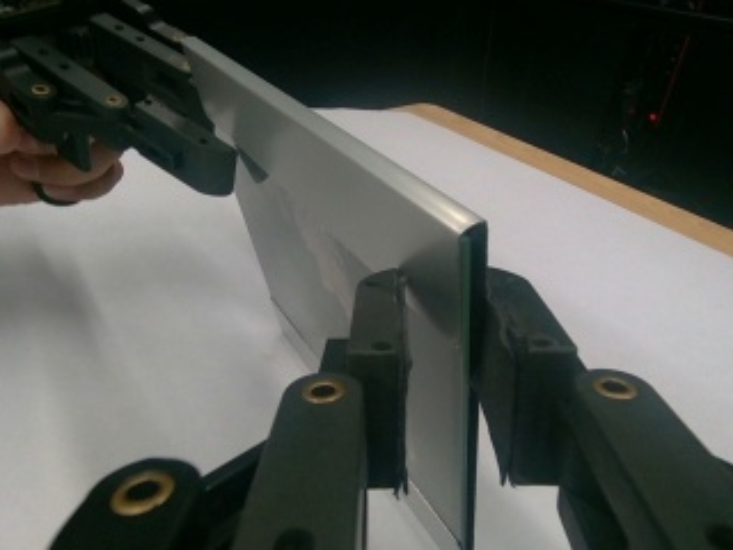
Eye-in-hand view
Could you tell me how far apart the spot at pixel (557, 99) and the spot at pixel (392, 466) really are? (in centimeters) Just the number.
187.6
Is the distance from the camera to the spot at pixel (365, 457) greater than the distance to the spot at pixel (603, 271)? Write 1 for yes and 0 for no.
0
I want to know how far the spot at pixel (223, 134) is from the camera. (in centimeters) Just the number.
20.4
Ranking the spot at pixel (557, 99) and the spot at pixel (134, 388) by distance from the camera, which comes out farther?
spot at pixel (557, 99)
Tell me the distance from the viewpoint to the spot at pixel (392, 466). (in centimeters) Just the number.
7.7
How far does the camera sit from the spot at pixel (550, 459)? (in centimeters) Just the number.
7.8
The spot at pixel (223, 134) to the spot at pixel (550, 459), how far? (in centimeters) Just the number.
17.6
